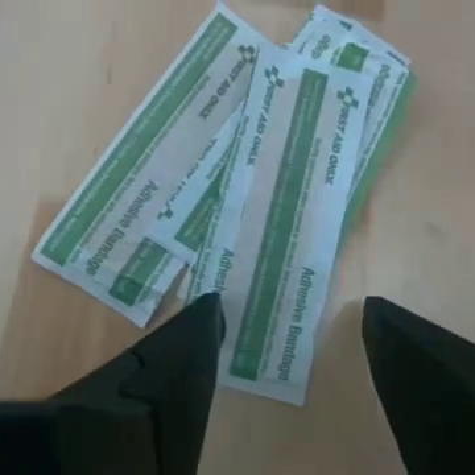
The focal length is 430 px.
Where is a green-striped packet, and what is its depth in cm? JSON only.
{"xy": [96, 250], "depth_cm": 11.4}
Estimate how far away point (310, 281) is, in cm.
11.4
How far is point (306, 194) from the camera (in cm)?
11.5
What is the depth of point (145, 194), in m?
0.12
